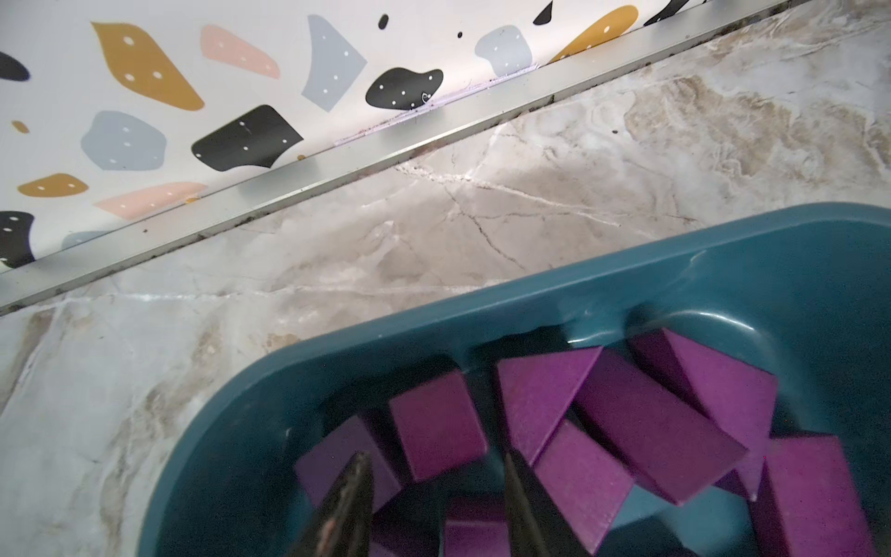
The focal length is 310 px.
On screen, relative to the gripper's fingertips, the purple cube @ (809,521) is lower.
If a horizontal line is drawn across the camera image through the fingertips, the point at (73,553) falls below it.
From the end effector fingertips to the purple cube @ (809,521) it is 0.131m.
